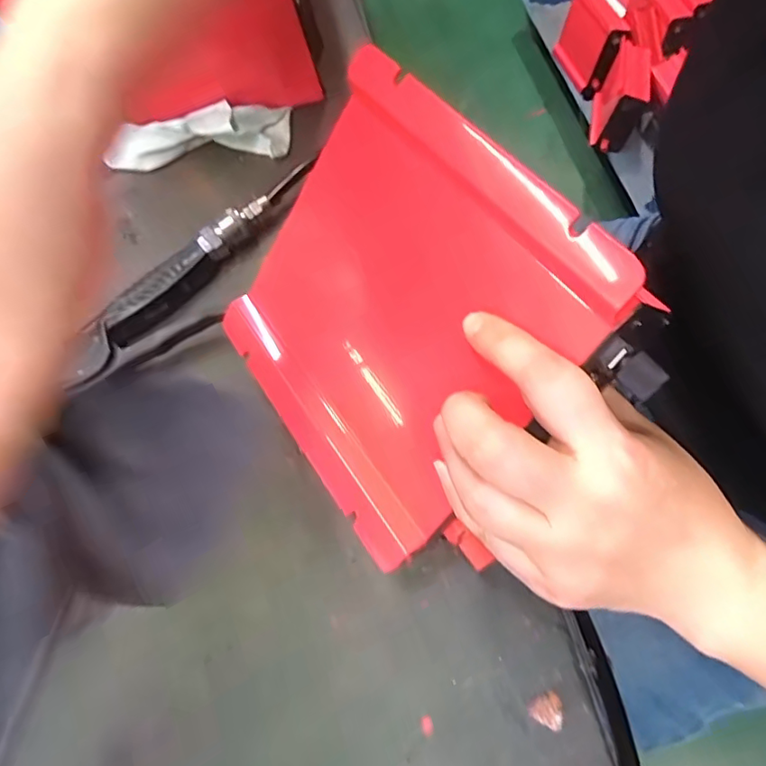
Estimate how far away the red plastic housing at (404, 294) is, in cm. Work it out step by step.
Edges: (593, 222), (373, 560)
Real size: about 18.5 cm
Size in pixels = sqrt((593 - 373)^2 + (560 - 222)^2) = 403 px
Focal length: about 550 px
Depth = focal length * real size / size in pixels = 550 * 18.5 / 403 = 25.2 cm
